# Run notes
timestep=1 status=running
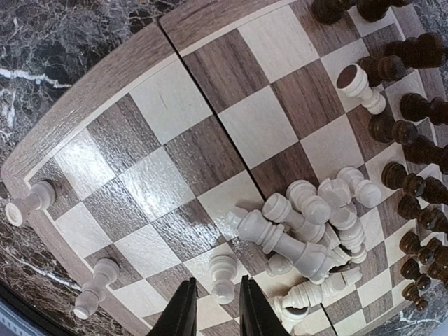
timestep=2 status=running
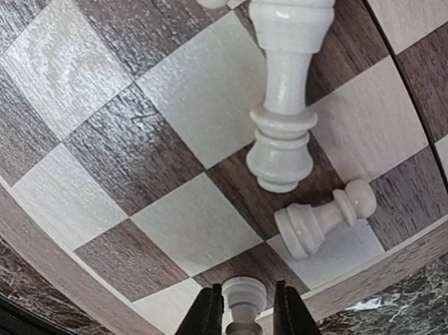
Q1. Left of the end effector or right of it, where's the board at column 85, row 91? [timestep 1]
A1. left

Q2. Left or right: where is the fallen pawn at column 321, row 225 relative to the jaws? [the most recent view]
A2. right

